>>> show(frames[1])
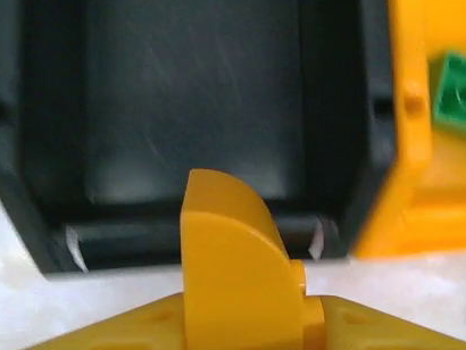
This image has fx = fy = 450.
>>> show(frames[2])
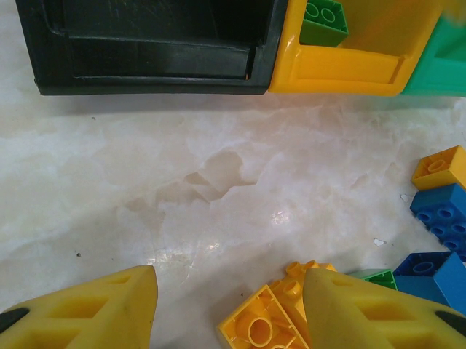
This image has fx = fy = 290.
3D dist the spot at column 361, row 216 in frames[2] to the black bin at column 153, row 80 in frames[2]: 16.9 cm
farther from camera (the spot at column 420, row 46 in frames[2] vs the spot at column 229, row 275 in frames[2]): the spot at column 420, row 46 in frames[2]
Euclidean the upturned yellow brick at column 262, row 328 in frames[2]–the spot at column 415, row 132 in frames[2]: 23.0 cm
